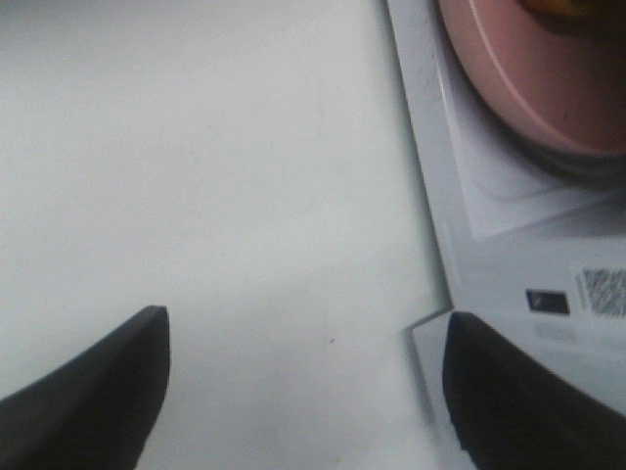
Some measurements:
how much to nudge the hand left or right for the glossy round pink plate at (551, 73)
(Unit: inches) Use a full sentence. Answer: To line the gripper up with the glossy round pink plate, it needs to move 5.5 inches right.
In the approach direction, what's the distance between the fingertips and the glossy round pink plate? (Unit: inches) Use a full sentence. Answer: Along the tool axis, the glossy round pink plate sits beyond the tool tip by 7.4 inches.
